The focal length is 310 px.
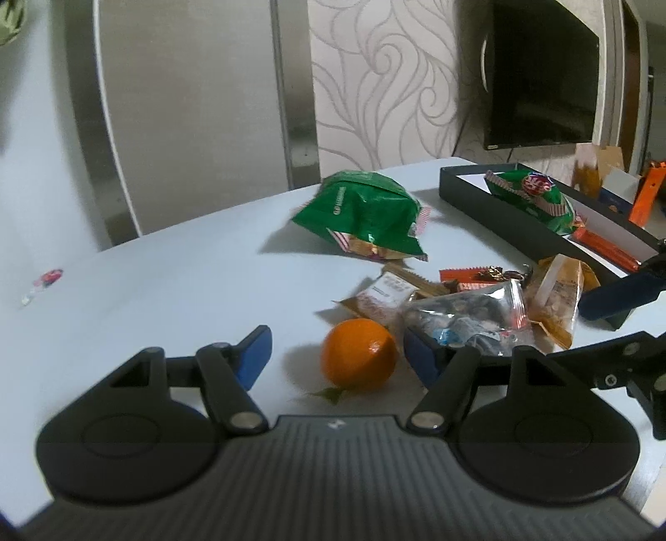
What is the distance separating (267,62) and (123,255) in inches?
13.86

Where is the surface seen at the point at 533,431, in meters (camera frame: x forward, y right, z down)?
(0.048, 0.042, 0.037)

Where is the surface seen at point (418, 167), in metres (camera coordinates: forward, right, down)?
(0.525, 0.145, -0.158)

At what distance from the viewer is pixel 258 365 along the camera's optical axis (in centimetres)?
12.2

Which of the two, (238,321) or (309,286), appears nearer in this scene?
(238,321)

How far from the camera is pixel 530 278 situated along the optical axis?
22.6cm

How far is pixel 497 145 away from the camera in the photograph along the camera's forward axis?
68.9cm

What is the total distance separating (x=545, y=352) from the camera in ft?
0.59

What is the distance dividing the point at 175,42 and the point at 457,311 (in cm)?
48.8

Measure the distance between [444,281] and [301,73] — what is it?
39.7cm

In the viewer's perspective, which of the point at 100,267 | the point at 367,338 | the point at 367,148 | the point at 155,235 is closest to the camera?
the point at 367,338

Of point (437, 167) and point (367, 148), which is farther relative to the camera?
point (367, 148)

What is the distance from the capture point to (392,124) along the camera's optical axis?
0.63m

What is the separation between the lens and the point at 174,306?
24.4 centimetres

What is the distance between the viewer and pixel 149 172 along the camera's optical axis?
1.323 feet

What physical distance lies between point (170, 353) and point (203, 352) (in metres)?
0.14

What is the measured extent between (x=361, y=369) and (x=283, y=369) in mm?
63

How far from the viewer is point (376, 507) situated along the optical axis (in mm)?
36

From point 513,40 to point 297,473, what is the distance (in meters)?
0.90

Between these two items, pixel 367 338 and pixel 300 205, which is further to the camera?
pixel 300 205

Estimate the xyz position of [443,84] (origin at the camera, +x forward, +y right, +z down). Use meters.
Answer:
(0.629, 0.255, -0.413)

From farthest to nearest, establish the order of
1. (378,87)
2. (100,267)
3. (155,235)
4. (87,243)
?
(378,87) > (87,243) > (155,235) > (100,267)

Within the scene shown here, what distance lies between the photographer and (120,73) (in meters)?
0.31
